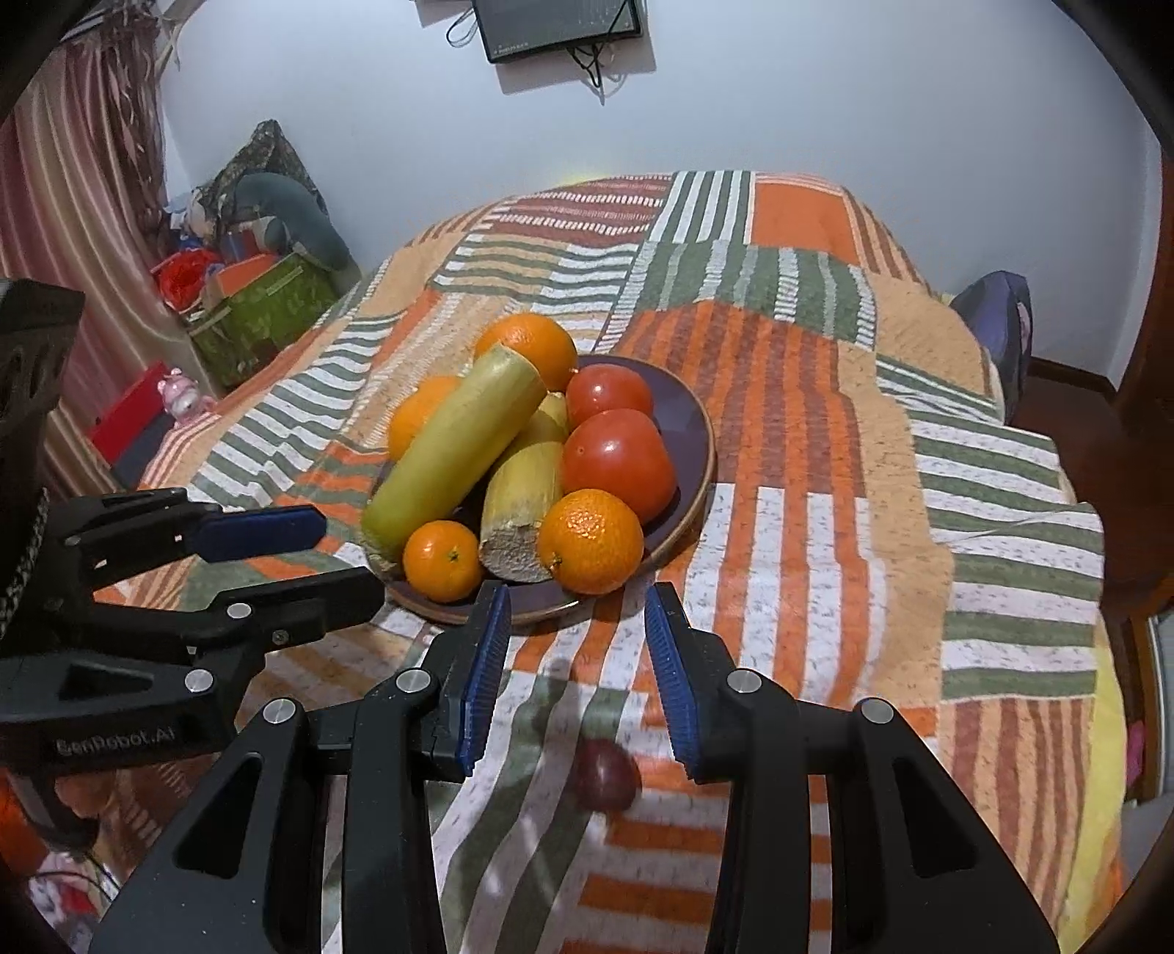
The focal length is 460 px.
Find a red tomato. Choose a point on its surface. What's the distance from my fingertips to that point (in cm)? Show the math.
Where the fingertips would meet: at (577, 611), depth ~ 12.9 cm
Red tomato: at (617, 452), depth ~ 17.4 cm
Forward = object depth - fingertip depth = 17.4 - 12.9 = 4.5 cm
Right of the fingertips ~ 1.6 cm
Down from the fingertips ~ -5.0 cm
Distance = sqrt(forward**2 + right**2 + down**2) = sqrt(4.5**2 + 1.6**2 + (-5.0)**2) = 6.9 cm
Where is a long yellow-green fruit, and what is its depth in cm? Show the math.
Position in the image: (486, 412)
Edges: (421, 430), (480, 478)
Size in pixels = sqrt((480 - 421)**2 + (478 - 430)**2) = 76 px
True size ~ 3.4 cm
Distance from the camera = focal length * true size / size in pixels = 460 * 3.4 / 76 = 20.6 cm
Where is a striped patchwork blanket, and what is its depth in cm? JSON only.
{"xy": [886, 541], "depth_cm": 16.5}
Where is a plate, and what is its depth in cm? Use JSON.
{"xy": [682, 422], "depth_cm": 22.3}
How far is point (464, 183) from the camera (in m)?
1.109
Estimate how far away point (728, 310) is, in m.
0.305
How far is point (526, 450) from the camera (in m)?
0.205
